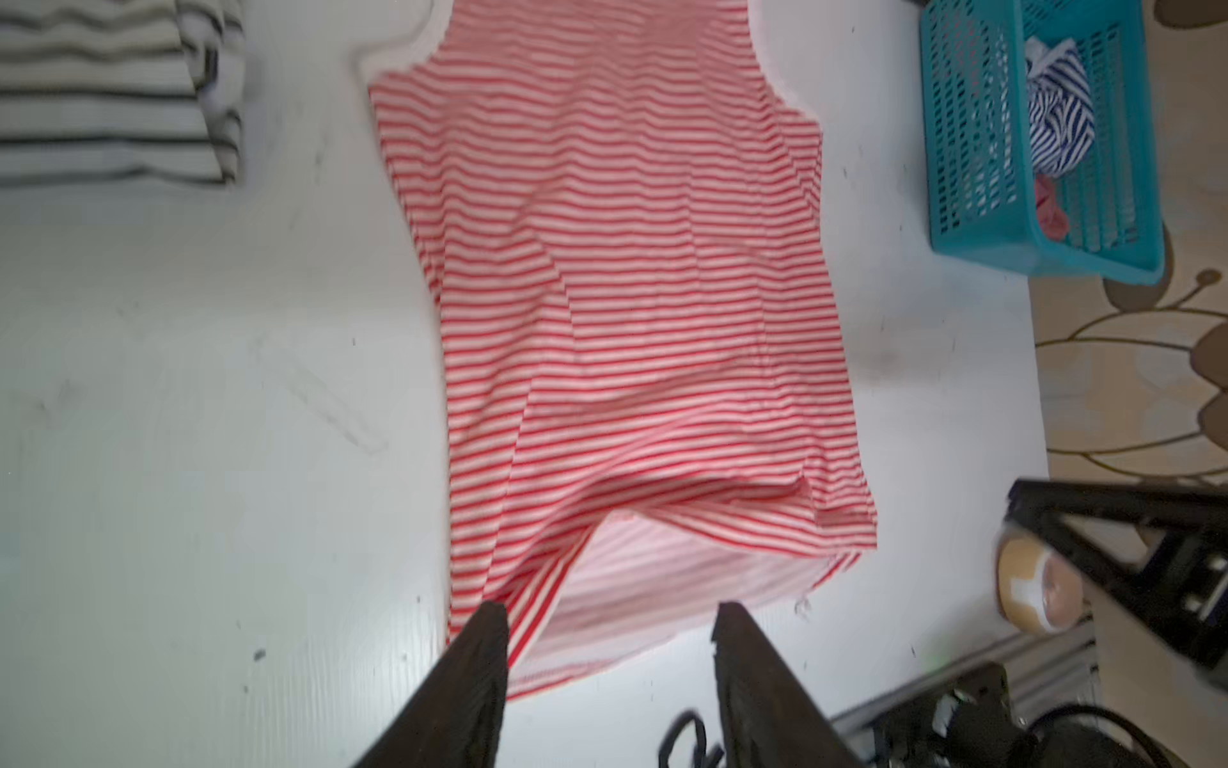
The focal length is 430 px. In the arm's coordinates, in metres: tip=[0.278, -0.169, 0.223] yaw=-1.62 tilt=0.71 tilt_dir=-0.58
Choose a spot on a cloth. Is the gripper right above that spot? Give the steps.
Cloth: pixel (603, 161)
Spot straight below the gripper: (480, 505)
Error right in the picture ≈ 0.083 m
Error up in the picture ≈ 0.245 m
Picture right, in the arm's axes = (cos(yaw), sin(yaw)) = (cos(-1.62), sin(-1.62)) = (-0.049, -0.999)
Picture up, in the arm's axes = (-sin(yaw), cos(yaw)) = (0.999, -0.049)
Move = error right × picture right + error up × picture up = 0.083 × (-0.049, -0.999) + 0.245 × (0.999, -0.049) = (0.241, -0.095) m
Target = tip + move = (0.278, -0.169) + (0.241, -0.095) = (0.519, -0.264) m
Distance to move = √(0.241² + (-0.095)²) = 0.259 m
Lined up (within 0.02 m)? 0.259 ≥ 0.02, so no
